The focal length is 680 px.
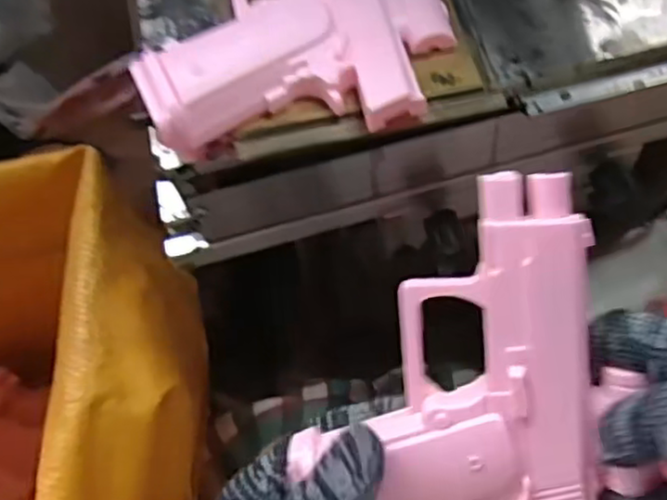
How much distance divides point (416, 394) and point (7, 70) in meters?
0.63

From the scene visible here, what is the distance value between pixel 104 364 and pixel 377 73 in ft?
0.83

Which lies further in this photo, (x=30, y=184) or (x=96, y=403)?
(x=30, y=184)

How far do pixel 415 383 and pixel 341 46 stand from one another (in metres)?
0.14

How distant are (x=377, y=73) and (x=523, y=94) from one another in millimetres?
77

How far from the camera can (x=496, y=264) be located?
0.23 metres

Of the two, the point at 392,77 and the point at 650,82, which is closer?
the point at 392,77

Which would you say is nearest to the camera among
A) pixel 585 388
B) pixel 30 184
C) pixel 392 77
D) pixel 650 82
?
pixel 585 388

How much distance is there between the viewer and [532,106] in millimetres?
299

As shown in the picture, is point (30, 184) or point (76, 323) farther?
point (30, 184)

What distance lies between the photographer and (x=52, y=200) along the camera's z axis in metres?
0.51

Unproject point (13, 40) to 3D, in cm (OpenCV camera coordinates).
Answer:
(-31.6, -21.5, 72.9)

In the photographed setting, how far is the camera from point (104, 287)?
1.486 ft

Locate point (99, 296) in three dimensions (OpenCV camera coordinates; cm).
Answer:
(-13.9, 2.6, 44.8)

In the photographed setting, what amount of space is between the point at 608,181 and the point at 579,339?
0.17 meters

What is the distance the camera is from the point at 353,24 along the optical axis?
27.9 cm

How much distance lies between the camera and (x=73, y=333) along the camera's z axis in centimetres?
43.6

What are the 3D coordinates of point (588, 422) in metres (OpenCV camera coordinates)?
(0.088, 0.058, 0.227)

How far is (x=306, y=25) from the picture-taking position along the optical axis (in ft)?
0.92

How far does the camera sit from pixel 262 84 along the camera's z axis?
27.6 centimetres

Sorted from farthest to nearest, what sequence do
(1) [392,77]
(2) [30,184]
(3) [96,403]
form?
(2) [30,184], (3) [96,403], (1) [392,77]

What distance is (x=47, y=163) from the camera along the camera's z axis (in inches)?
20.08
